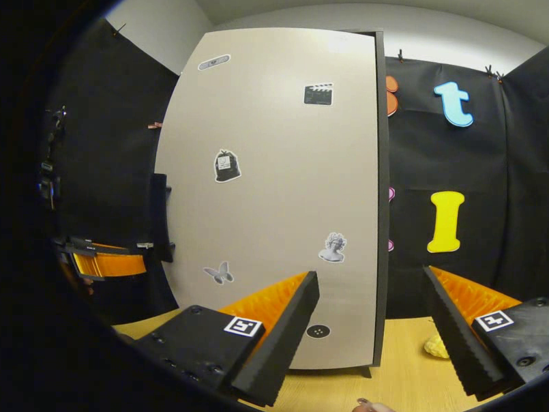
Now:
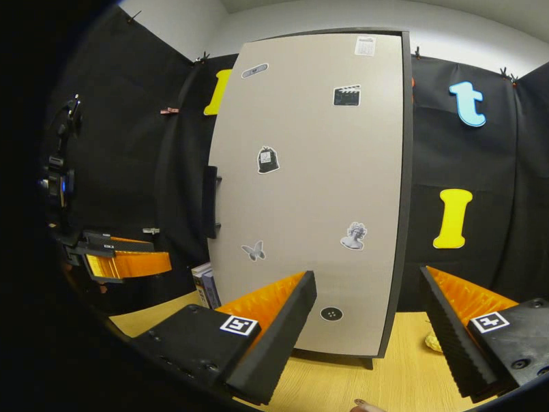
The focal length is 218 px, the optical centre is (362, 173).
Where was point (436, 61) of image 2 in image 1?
[419, 63]
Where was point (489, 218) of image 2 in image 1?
[483, 219]
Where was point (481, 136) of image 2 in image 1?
[470, 135]
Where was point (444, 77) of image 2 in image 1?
[429, 78]
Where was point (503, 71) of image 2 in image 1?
[488, 69]
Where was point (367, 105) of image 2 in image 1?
[340, 104]
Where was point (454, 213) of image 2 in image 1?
[447, 216]
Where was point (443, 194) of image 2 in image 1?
[434, 197]
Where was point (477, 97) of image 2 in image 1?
[463, 96]
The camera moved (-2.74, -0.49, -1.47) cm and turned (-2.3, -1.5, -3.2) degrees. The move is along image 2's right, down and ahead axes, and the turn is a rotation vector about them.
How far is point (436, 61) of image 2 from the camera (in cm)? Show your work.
In image 1: (419, 63)
Lens distortion: too large to triangulate
Estimated depth ~ 95.6 cm
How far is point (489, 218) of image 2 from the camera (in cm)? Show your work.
In image 1: (483, 219)
Lens distortion: too large to triangulate
Estimated depth ~ 84.3 cm
